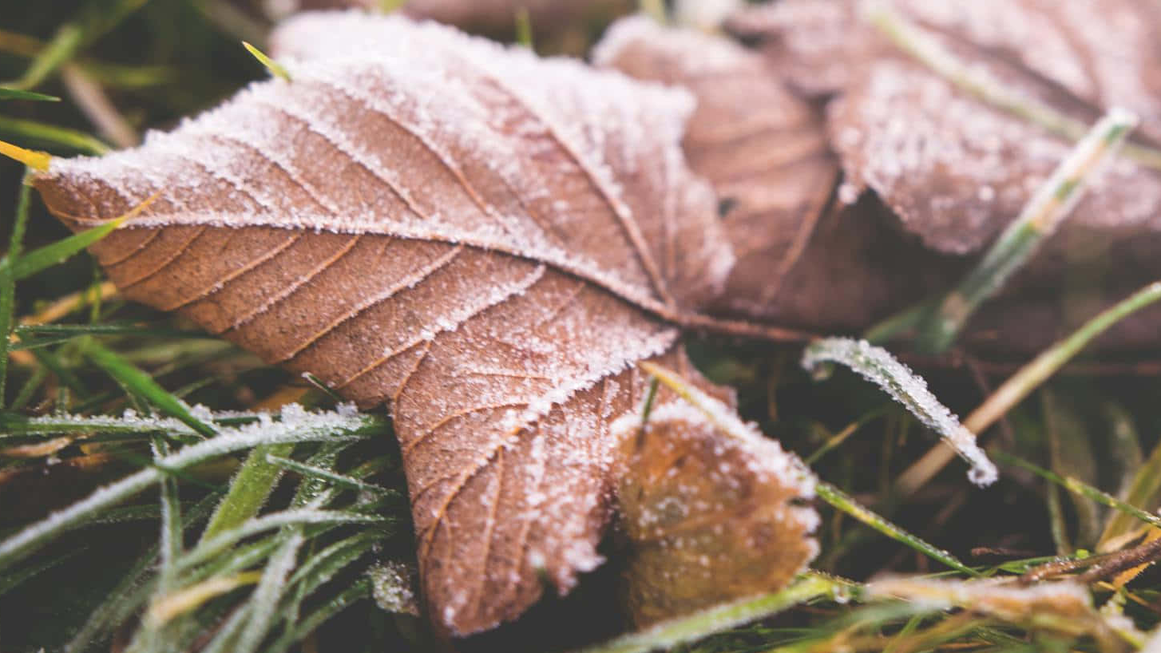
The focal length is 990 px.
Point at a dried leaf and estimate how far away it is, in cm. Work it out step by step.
Position in the image: (433, 270)
Edges: (212, 110), (629, 410)
Apparent size = √((629 - 212)² + (410 - 110)²) = 514 px
Physical size ≈ 6.4 cm
Distance from the camera = focal length × physical size / apparent size = 990 × 6.4 / 514 = 12.3 cm
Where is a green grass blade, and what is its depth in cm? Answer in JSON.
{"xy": [5, 311], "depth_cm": 11.3}
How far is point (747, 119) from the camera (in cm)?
15.6
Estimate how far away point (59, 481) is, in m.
0.116
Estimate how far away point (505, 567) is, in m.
0.109
